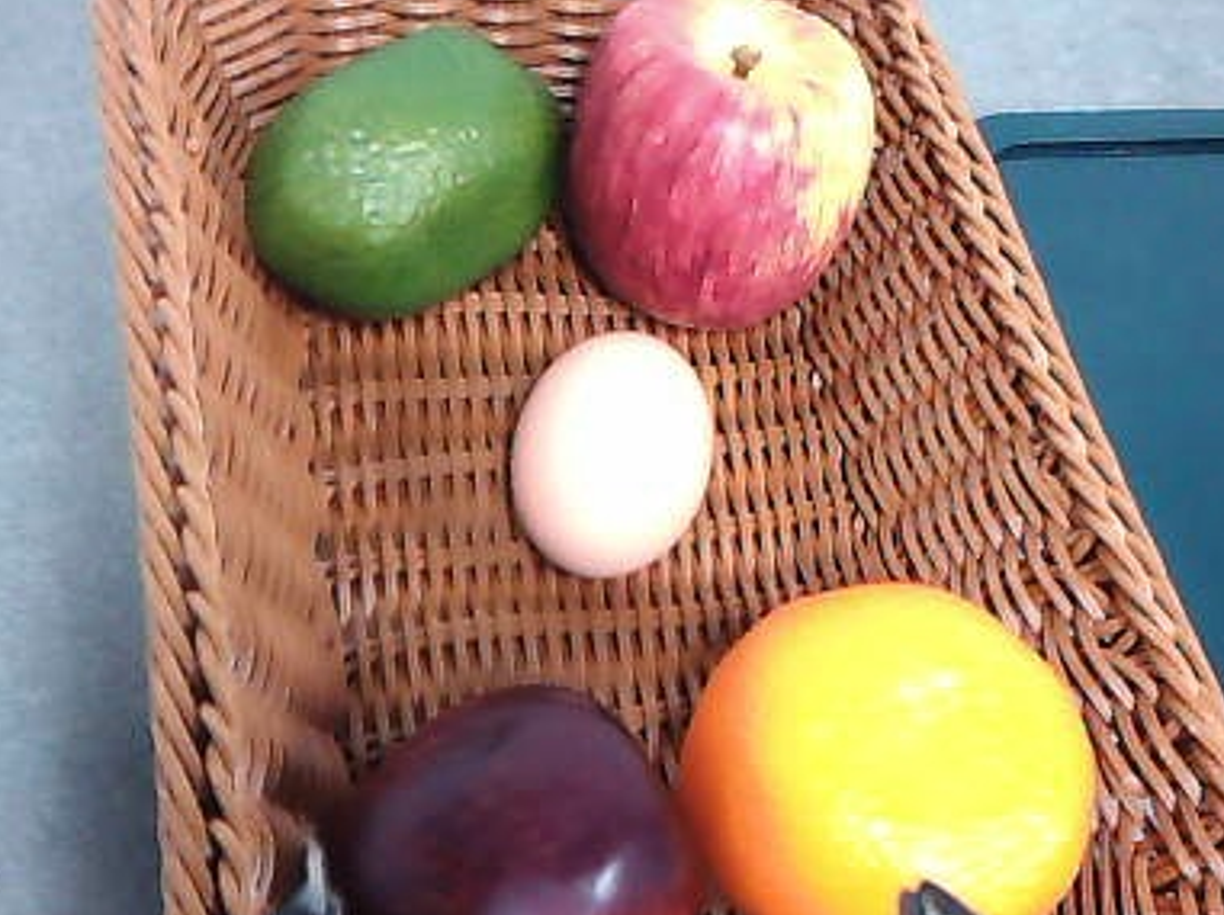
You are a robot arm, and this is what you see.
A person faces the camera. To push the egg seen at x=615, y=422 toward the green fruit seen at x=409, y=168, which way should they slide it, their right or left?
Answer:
right
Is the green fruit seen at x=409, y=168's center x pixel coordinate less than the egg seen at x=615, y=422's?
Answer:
yes
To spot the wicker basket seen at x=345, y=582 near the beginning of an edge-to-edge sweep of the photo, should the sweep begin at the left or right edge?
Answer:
left
